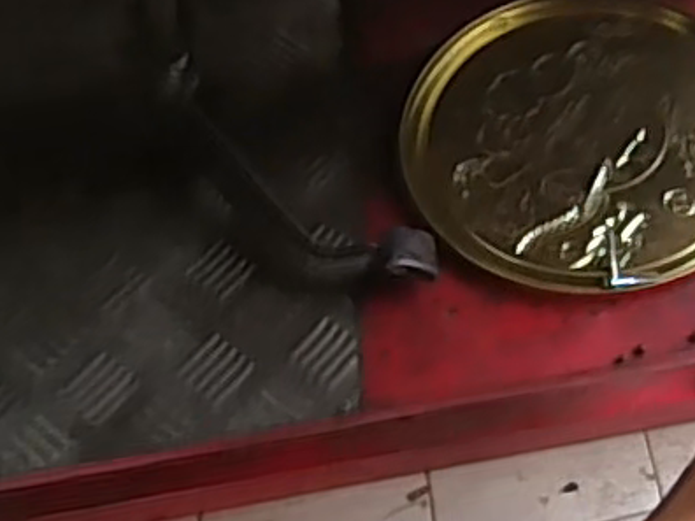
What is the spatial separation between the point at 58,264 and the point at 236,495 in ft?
1.070

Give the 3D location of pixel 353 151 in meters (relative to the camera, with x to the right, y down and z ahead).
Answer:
(0.006, -0.078, 0.717)

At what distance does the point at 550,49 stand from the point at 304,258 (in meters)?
0.244

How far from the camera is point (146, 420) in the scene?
2.118 feet

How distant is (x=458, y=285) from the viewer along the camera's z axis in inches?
25.29

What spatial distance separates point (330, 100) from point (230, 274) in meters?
0.154

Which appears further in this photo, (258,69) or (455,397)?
(258,69)

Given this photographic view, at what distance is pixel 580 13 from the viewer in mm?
734

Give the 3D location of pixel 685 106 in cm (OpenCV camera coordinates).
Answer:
(24.0, -10.9, 67.4)

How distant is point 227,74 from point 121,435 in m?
0.270

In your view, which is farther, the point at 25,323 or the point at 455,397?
the point at 25,323

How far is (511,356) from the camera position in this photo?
2.029 ft

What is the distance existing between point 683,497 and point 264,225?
1.231 ft

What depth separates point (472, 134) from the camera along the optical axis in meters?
0.695

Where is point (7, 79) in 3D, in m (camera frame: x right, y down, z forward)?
(-0.251, -0.143, 0.838)

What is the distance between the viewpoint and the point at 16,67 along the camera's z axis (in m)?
0.846

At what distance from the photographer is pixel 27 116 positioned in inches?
31.65

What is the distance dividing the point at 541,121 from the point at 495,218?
0.286 feet

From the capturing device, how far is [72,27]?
2.815 feet

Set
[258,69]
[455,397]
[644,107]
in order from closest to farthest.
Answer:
1. [455,397]
2. [644,107]
3. [258,69]

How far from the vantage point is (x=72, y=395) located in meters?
0.666

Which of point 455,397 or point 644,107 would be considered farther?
point 644,107

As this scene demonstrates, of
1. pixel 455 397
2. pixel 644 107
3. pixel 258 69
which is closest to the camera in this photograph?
pixel 455 397
